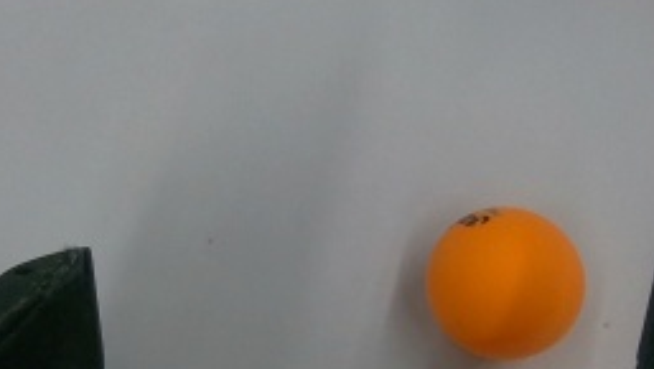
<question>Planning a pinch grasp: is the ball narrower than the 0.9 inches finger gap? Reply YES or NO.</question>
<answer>NO</answer>
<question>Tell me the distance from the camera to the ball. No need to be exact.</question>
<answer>5 inches</answer>
